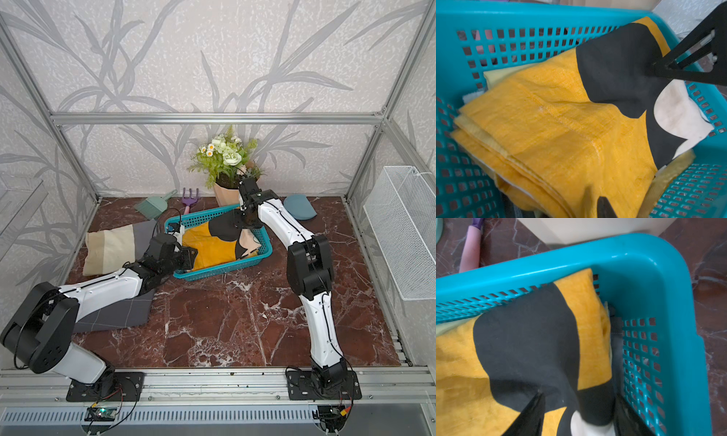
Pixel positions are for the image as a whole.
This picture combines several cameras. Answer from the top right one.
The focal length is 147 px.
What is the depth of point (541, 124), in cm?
12.2
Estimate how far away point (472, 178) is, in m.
0.131
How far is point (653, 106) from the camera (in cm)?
21.0
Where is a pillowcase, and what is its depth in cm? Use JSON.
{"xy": [550, 127], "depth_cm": 12.3}
